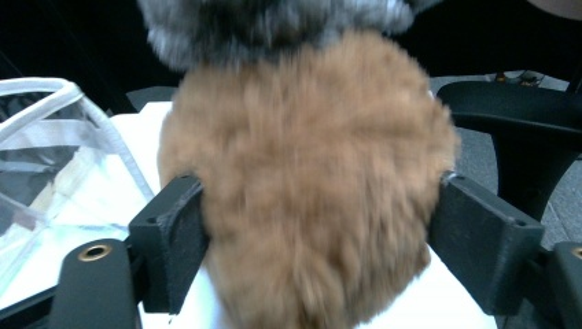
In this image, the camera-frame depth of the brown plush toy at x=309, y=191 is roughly 7.9 cm.
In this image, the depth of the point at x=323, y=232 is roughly 7.8 cm.
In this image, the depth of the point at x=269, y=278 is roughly 8.0 cm.
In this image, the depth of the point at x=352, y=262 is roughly 8.2 cm.
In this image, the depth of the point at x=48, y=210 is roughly 37.2 cm.
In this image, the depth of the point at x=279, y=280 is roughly 8.0 cm.
